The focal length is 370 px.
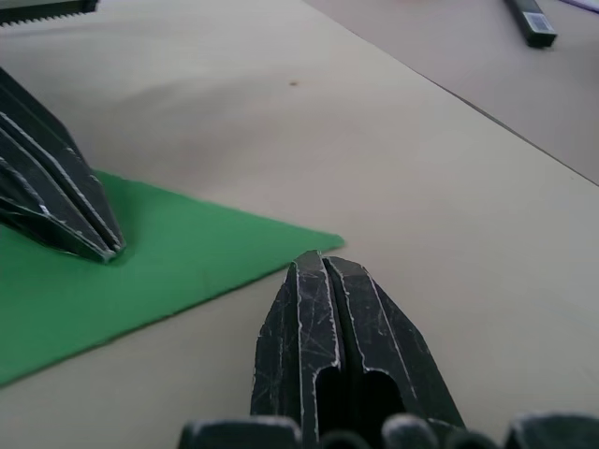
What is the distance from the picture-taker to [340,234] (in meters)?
0.120

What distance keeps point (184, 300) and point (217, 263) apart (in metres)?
0.014

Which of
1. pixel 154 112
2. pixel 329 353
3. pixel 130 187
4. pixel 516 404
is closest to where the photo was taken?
pixel 329 353

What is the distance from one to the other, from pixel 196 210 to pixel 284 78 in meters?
0.101

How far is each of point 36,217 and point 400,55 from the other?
0.200 meters

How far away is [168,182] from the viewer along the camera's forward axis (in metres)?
0.128

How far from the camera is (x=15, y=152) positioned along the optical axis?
96 millimetres

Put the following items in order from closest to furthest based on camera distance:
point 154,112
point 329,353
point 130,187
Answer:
point 329,353 < point 130,187 < point 154,112

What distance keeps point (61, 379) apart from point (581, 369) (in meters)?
0.132

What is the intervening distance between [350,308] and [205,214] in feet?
0.220

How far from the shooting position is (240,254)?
109mm

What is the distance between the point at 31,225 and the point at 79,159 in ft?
0.072

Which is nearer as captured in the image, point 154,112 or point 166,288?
point 166,288

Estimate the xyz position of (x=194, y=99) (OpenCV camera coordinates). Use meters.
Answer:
(-0.049, -0.056, 0.169)

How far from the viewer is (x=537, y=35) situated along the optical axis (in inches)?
8.48

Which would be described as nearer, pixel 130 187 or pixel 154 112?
pixel 130 187

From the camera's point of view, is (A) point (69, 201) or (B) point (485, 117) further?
(B) point (485, 117)

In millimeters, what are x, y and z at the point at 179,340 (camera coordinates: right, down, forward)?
(-31, 30, 94)

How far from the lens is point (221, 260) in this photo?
0.108m

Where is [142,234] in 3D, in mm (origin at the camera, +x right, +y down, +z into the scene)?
(-49, 4, 113)

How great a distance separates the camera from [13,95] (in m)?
0.102

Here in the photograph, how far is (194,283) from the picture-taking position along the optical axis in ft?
0.336

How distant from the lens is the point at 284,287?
7.8cm
